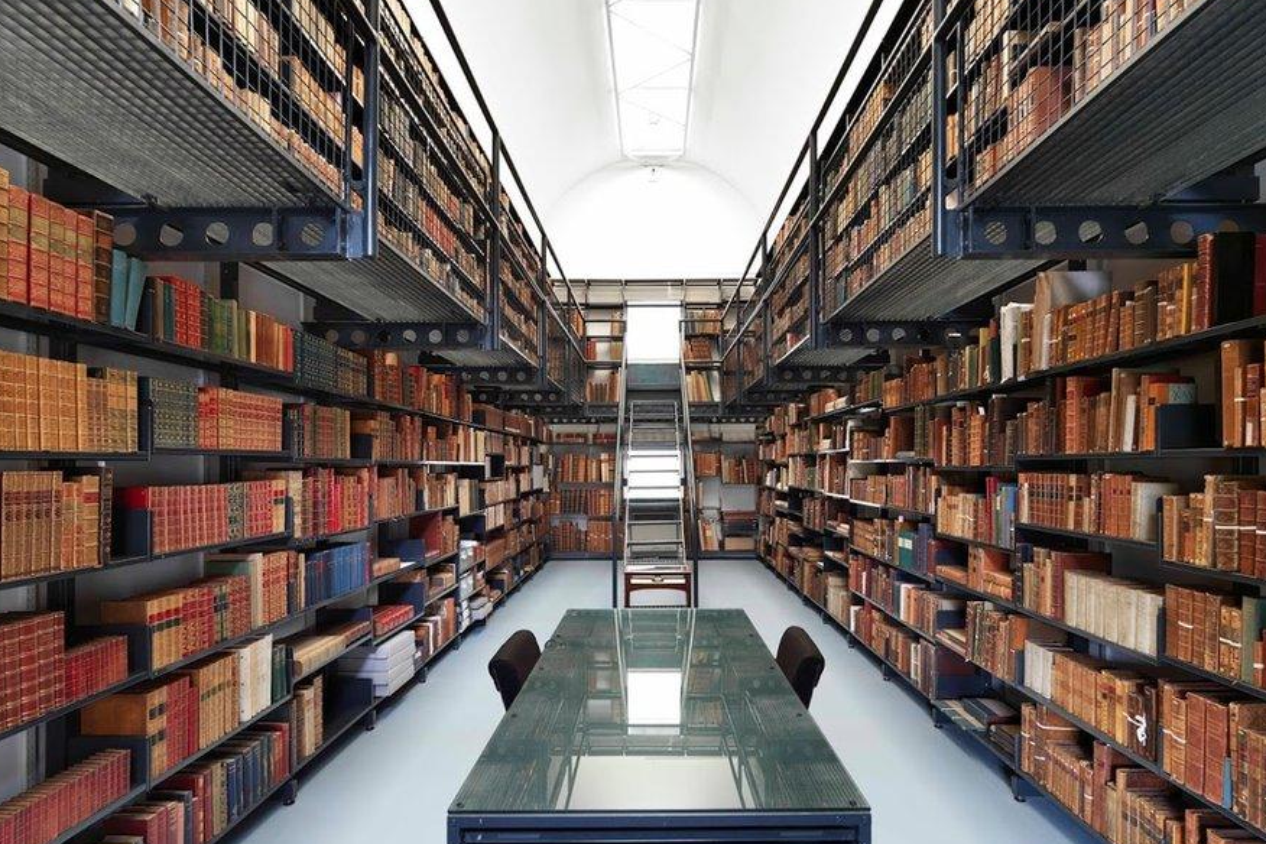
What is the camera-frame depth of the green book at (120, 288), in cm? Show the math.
Edges: (121, 250), (114, 326)
Actual size across the view: about 22.5 cm
Size in pixels = sqrt((121 - 114)^2 + (326 - 250)^2) = 76 px
Focal length: about 780 px
Depth = focal length * actual size / size in pixels = 780 * 22.5 / 76 = 230.9 cm
